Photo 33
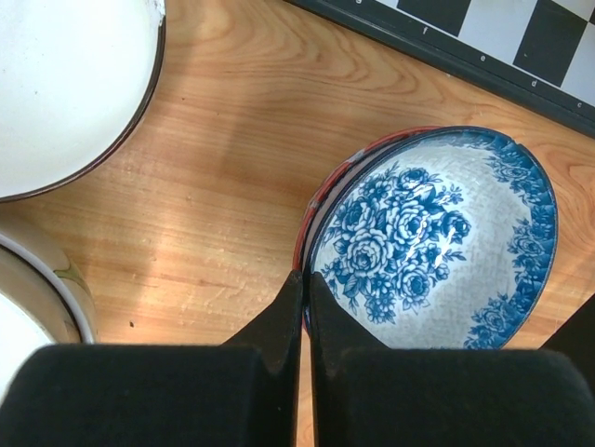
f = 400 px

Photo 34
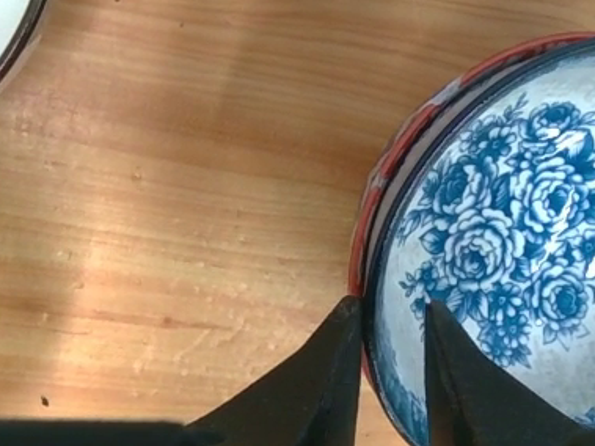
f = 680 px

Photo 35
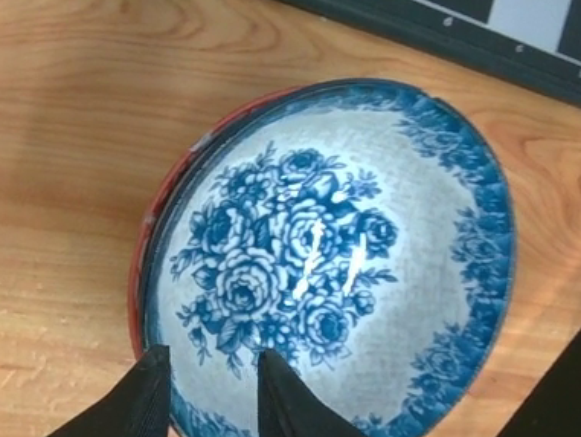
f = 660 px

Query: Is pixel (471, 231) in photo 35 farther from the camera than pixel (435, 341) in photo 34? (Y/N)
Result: Y
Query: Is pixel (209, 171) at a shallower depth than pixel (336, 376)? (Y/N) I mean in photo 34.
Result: N
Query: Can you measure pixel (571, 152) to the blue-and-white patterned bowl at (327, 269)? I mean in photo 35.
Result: 14.9 centimeters
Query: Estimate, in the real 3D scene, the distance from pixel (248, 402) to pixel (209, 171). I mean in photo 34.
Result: 12.0 centimeters
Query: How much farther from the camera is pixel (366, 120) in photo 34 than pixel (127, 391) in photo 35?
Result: 9.9 centimeters
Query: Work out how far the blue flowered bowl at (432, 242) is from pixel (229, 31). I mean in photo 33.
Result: 13.7 centimeters
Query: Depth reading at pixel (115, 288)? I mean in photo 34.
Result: 20.5 centimeters
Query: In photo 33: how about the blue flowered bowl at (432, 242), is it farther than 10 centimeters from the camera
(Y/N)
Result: Y
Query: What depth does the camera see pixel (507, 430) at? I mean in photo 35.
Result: 28.6 centimeters
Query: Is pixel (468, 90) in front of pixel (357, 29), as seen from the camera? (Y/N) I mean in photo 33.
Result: N
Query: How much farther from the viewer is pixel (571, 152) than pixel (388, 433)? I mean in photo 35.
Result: 10.6 centimeters
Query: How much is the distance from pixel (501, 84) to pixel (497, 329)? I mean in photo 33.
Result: 12.4 centimeters
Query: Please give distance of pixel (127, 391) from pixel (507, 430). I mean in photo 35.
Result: 22.4 centimeters
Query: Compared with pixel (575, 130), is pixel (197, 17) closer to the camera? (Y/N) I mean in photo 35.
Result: Y
